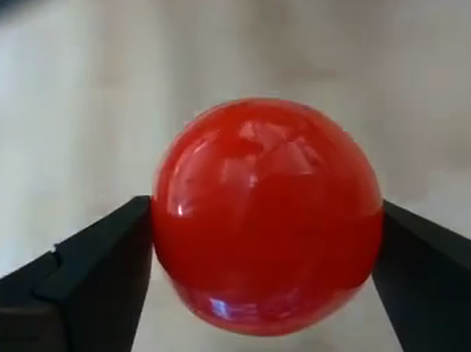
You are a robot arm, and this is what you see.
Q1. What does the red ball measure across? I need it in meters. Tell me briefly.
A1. Somewhere near 0.048 metres.

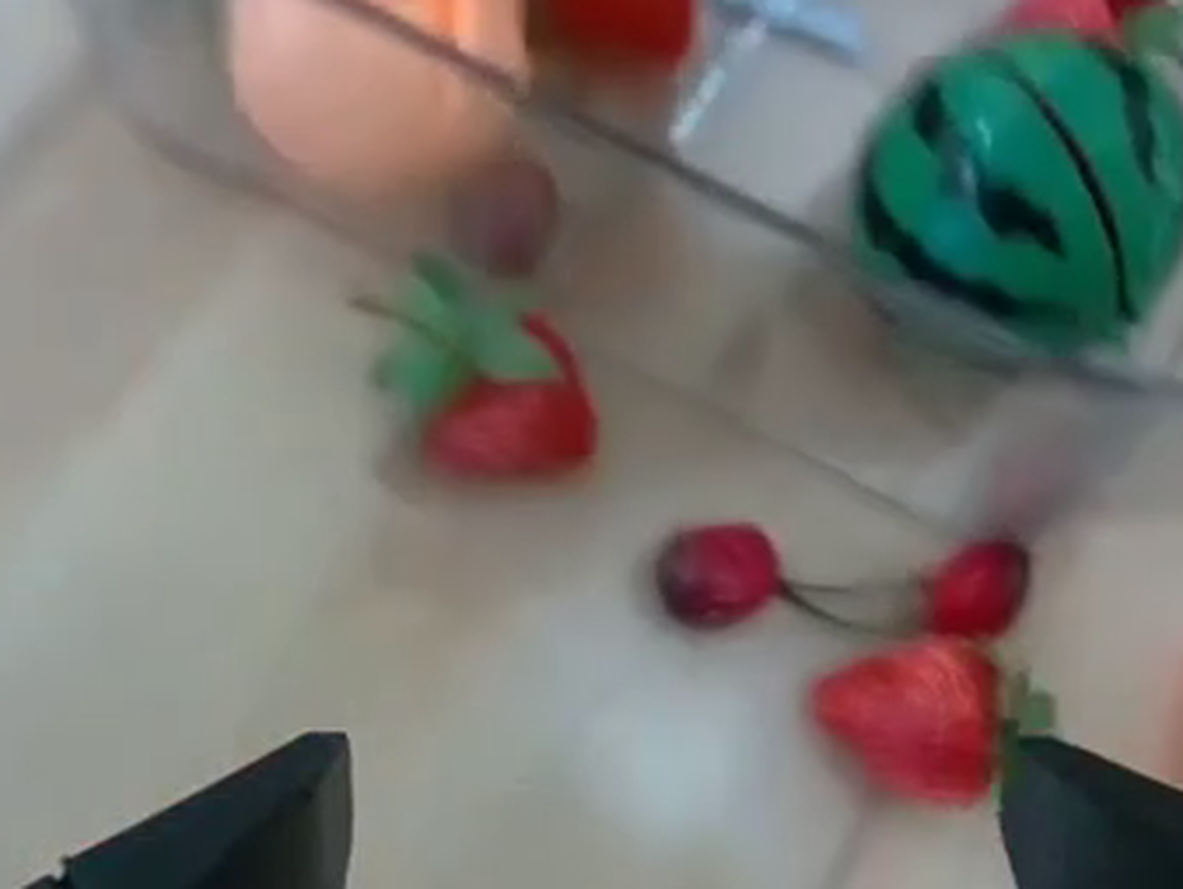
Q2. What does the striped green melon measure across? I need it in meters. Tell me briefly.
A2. Somewhere near 0.056 metres.

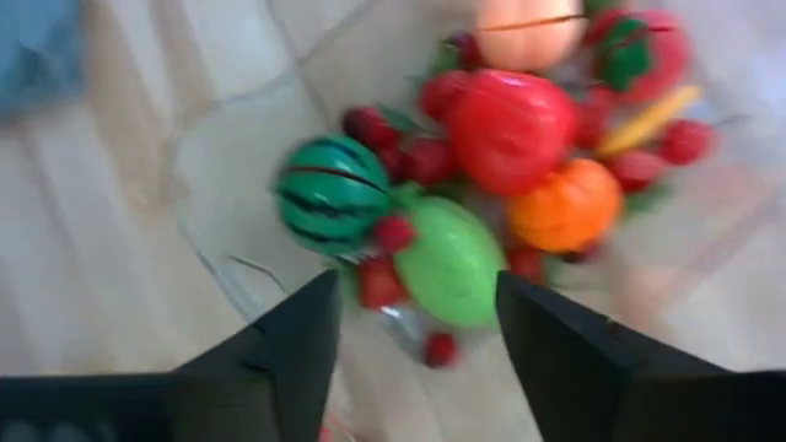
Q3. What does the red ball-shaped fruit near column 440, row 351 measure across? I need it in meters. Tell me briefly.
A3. Somewhere near 0.019 metres.

